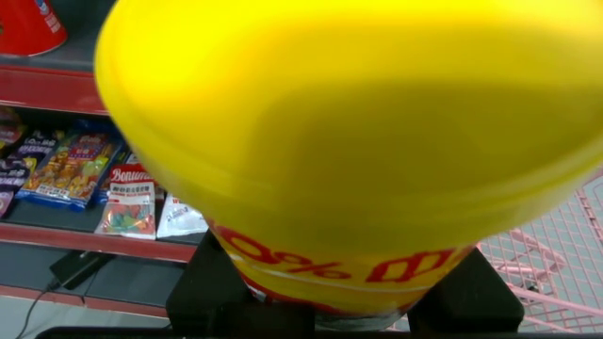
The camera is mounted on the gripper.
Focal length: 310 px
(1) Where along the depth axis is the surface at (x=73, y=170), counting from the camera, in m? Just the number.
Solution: 0.696
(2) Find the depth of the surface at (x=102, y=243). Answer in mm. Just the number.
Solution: 653
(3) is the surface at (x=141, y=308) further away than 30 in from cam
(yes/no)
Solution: yes
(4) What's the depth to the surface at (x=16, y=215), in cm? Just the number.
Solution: 66.4
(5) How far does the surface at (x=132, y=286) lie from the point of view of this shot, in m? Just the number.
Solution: 0.962
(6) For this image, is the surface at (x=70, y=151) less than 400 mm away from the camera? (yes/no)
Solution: no
